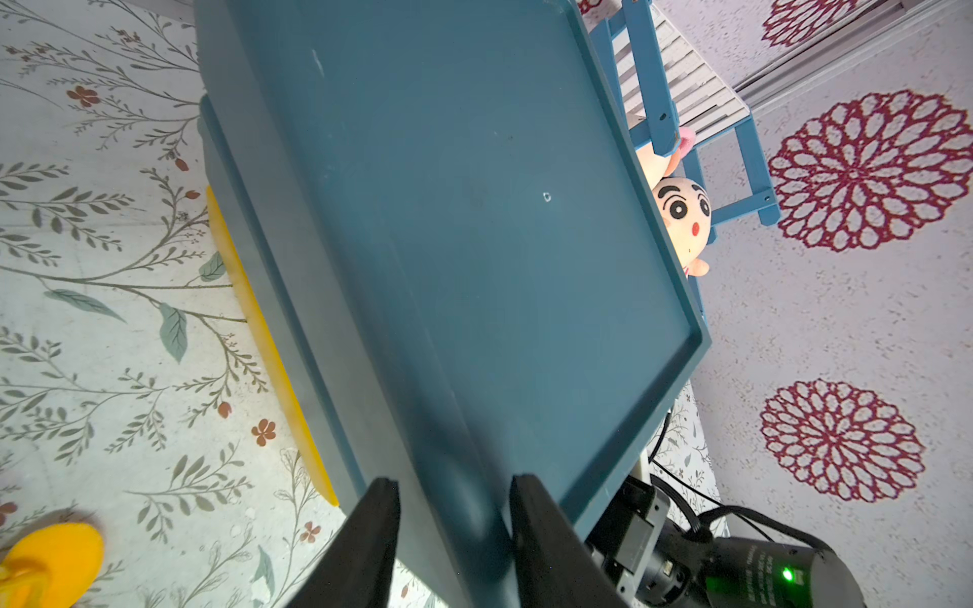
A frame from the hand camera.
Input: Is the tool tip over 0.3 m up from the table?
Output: Nope
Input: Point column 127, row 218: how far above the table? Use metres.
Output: 0.000 m
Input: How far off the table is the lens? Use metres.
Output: 0.306 m
